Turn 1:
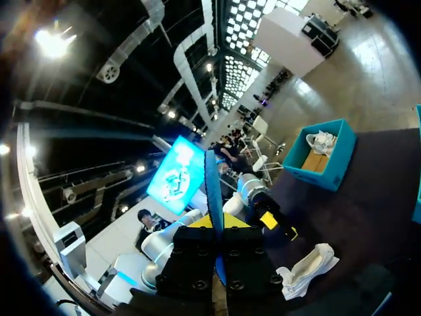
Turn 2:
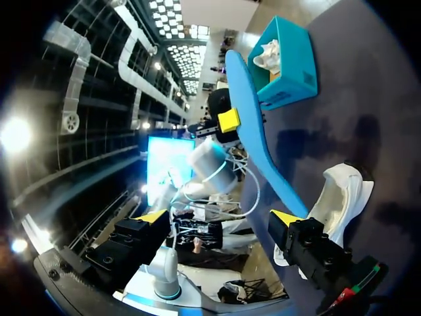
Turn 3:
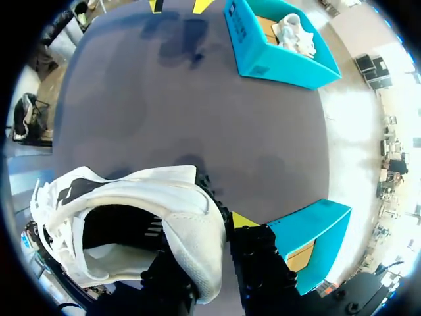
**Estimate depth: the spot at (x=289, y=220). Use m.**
Roughly 0.33 m.

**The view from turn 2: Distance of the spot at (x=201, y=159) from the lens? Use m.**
Roughly 0.42 m.

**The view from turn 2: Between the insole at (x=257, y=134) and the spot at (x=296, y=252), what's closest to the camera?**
Should be the spot at (x=296, y=252).

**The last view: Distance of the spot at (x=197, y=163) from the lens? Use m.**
0.30 m or so.

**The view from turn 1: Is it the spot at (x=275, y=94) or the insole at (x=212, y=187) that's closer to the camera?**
The insole at (x=212, y=187), by the look of it.

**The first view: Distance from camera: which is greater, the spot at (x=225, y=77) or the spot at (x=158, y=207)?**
Farther: the spot at (x=225, y=77)

